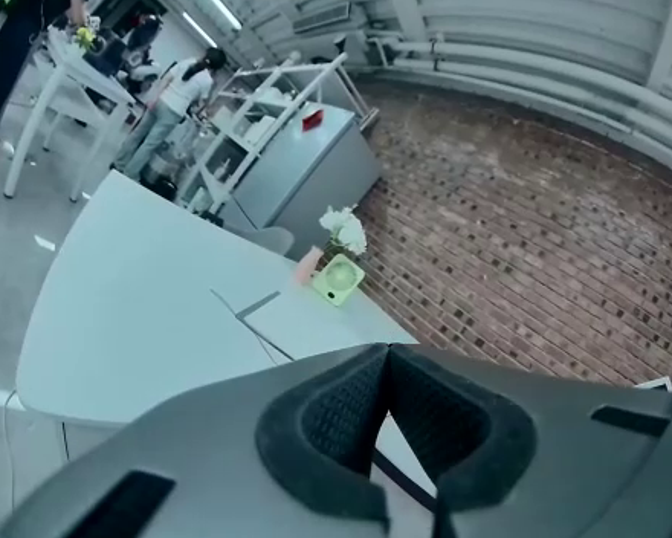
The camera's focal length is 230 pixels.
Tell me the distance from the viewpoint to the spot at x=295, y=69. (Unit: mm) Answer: approximately 1725 millimeters
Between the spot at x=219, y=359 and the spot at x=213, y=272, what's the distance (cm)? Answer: approximately 24.3 centimeters
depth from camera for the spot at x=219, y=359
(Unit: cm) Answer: approximately 33.1 centimeters
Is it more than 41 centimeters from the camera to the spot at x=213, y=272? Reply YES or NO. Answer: YES
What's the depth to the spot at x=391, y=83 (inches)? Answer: approximately 76.2 inches
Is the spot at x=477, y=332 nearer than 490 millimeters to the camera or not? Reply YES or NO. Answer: NO
